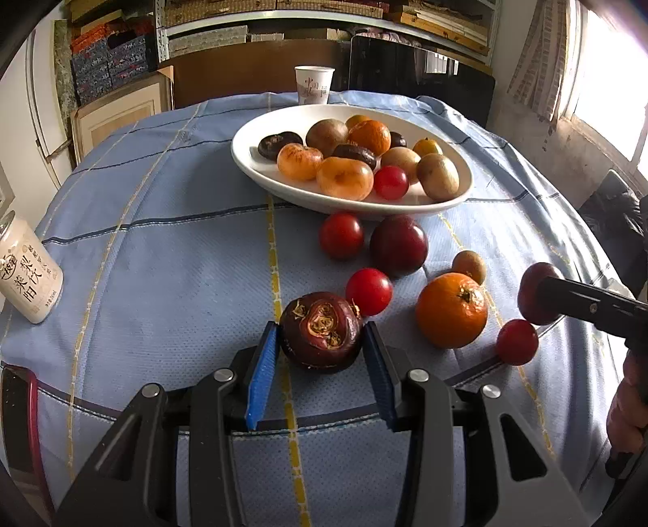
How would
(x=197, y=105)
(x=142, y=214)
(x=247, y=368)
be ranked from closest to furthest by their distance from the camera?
(x=247, y=368) < (x=142, y=214) < (x=197, y=105)

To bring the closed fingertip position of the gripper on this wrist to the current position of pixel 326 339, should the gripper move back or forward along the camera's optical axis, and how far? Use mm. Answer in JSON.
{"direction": "back", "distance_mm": 22}

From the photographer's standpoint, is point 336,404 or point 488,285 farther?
point 488,285

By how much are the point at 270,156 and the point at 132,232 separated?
6.15 inches

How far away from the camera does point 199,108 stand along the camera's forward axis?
0.41 m

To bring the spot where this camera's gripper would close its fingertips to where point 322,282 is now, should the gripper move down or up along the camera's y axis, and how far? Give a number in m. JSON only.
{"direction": "up", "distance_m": 0.025}

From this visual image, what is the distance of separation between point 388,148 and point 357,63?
1082 millimetres

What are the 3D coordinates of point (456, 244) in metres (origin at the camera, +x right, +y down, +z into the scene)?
(0.119, -0.020, 0.195)

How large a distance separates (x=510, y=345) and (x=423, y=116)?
20.71 inches

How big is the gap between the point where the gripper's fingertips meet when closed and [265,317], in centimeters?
3.6

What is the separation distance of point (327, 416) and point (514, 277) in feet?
0.65

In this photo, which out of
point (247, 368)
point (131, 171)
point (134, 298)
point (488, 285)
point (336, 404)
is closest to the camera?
point (247, 368)

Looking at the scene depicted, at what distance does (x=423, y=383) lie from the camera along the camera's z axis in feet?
0.23

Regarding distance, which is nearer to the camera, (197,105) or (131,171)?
(131,171)

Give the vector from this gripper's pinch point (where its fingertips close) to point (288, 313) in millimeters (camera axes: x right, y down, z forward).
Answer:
(-15, -13, -14)

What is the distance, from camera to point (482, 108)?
107.0cm

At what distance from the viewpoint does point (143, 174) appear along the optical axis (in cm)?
24.1

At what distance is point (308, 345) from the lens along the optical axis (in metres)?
0.11

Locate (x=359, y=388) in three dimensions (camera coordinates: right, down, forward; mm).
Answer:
(20, 64, 120)

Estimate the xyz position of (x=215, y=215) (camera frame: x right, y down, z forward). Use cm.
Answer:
(-8.9, -4.4, 19.7)

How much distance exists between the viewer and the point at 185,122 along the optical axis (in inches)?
14.18

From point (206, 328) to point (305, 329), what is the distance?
0.222ft

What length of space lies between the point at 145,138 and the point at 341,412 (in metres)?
0.50

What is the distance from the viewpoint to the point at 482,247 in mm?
196

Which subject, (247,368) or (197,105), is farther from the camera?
(197,105)

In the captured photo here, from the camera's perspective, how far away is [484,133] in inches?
16.60

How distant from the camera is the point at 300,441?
3.99 inches
